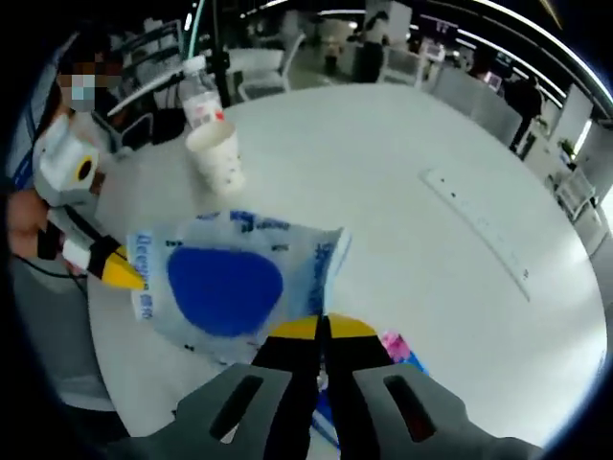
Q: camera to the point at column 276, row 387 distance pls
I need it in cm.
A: It's roughly 4.6 cm from the lens.
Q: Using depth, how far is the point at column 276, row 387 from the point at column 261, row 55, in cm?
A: Around 208.0 cm.
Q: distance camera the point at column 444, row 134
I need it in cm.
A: The depth is 41.0 cm.
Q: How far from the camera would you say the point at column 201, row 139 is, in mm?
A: I'd estimate 220 mm.
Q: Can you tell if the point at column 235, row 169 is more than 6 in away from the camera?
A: yes
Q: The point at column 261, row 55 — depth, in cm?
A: I'd say 131.3 cm.
